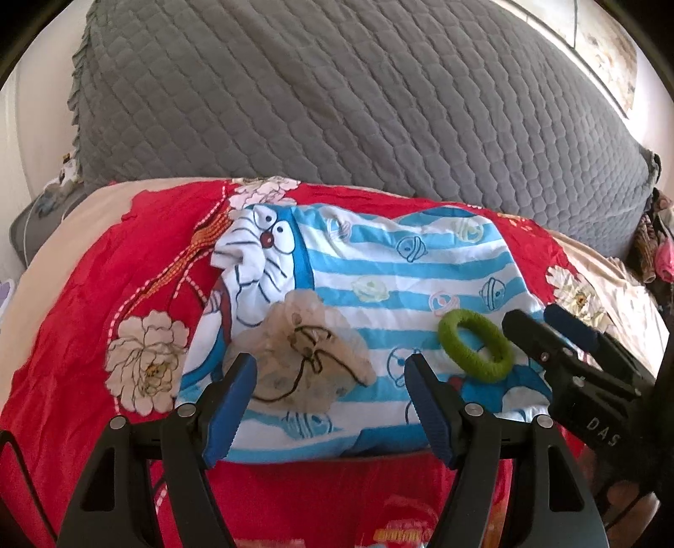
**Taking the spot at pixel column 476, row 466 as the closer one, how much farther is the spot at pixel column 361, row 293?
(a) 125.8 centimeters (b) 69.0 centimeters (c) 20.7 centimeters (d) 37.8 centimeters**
c

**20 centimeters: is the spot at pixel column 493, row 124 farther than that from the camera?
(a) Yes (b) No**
a

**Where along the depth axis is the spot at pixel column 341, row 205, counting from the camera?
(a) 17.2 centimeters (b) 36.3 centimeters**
b

